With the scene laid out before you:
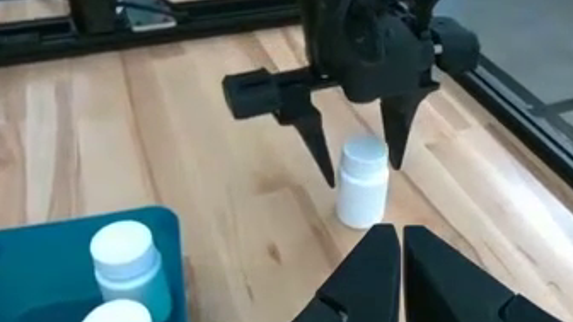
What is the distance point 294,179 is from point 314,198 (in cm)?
3.0

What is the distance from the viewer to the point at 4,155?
0.53m

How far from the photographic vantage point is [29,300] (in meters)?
0.40

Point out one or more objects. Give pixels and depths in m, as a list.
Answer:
- little white bottle (362, 181): 0.422 m

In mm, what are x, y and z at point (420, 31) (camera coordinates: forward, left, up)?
(345, -85, 83)

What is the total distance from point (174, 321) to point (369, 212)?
166 millimetres

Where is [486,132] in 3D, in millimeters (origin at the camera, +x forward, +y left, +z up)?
(550, -206, 30)

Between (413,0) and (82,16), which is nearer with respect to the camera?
(413,0)

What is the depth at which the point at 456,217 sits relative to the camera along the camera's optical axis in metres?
0.46

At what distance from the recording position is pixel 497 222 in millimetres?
450

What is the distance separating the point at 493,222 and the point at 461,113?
0.541 feet

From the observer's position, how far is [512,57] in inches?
95.18

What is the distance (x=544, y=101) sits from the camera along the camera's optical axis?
7.031 ft

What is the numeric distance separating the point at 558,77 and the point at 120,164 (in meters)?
2.24

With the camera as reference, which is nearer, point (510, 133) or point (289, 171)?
point (289, 171)

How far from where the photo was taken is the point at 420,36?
34.4cm

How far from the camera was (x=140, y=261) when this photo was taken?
343mm

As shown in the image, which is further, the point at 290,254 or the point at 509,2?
the point at 509,2
